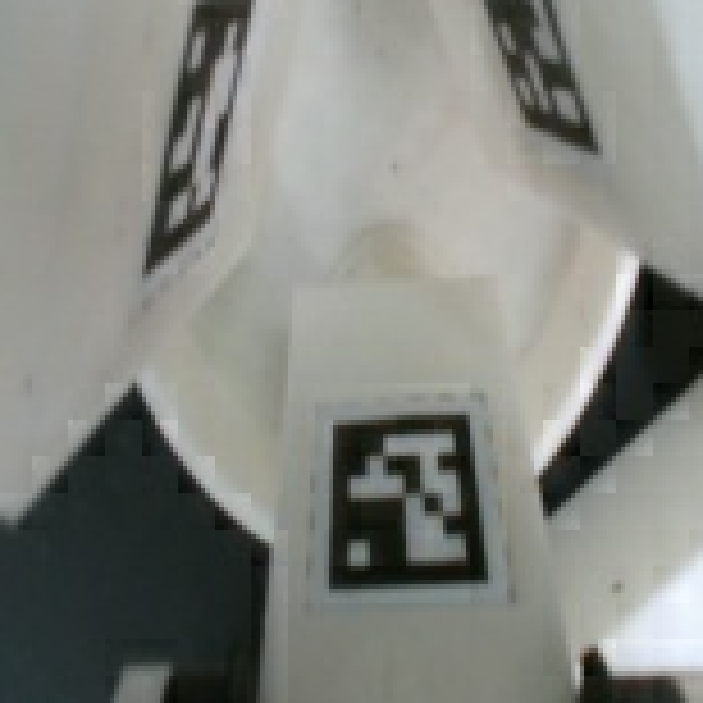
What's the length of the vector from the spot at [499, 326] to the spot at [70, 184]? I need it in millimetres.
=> 57
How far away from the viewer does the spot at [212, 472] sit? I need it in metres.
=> 0.152
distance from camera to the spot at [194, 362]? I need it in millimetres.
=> 159
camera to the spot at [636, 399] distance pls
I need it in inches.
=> 6.8
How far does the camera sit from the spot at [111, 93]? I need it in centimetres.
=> 7.5
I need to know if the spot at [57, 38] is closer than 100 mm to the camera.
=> Yes.
